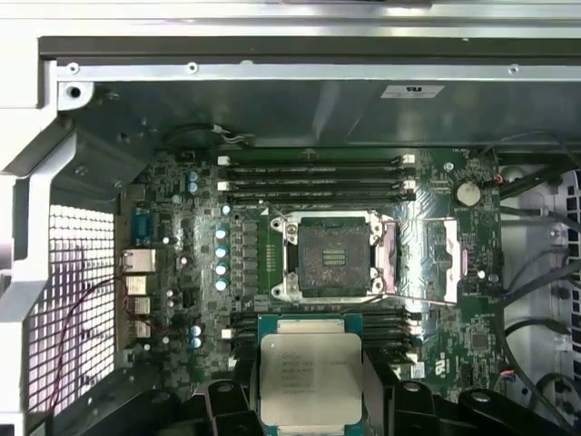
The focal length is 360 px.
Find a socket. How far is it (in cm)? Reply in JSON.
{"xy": [335, 257], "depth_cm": 29.5}
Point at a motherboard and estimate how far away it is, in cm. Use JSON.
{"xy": [182, 263], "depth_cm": 29.2}
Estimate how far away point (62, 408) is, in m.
0.19
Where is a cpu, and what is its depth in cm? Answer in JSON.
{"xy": [310, 382], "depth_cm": 14.6}
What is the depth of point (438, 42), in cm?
15.3
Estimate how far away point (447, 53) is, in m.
0.15
